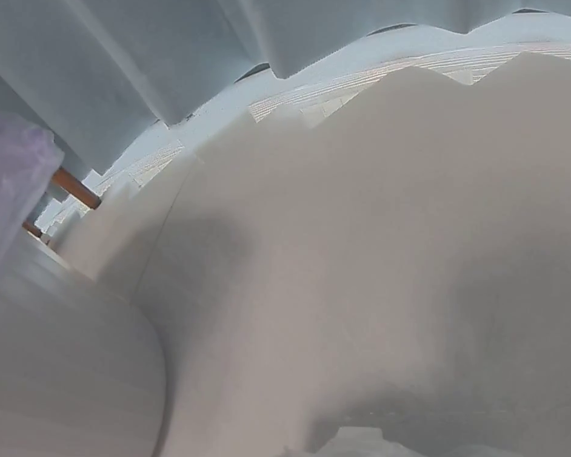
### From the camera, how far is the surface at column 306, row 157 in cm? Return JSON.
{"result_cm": 31.9}

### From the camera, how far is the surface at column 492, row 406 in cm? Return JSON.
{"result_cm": 11.0}

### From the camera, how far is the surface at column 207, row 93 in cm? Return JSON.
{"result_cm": 47.9}

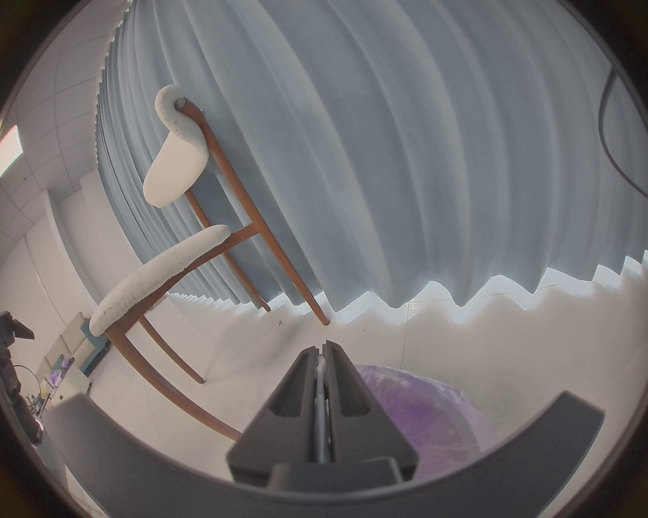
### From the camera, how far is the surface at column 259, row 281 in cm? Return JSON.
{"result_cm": 72.7}

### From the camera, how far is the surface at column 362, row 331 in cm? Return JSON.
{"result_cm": 47.5}

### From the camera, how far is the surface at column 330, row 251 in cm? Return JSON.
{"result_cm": 48.6}

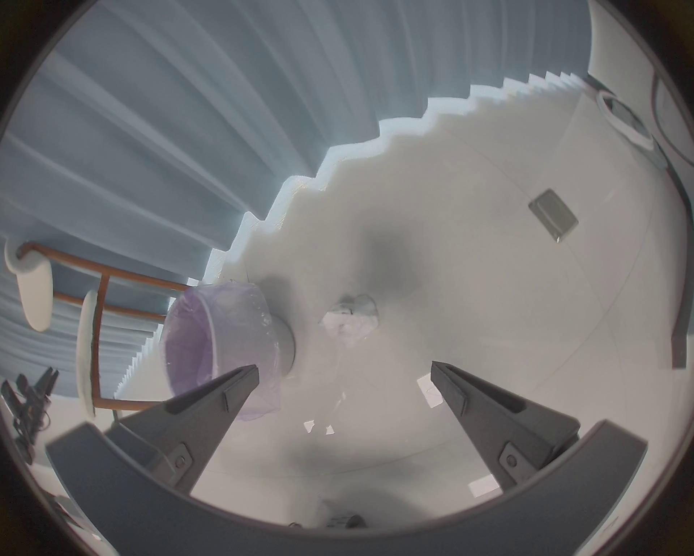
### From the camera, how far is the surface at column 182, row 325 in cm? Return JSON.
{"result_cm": 29.4}

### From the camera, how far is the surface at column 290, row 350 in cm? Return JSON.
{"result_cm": 43.2}

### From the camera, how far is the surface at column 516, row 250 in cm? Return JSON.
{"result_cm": 32.8}

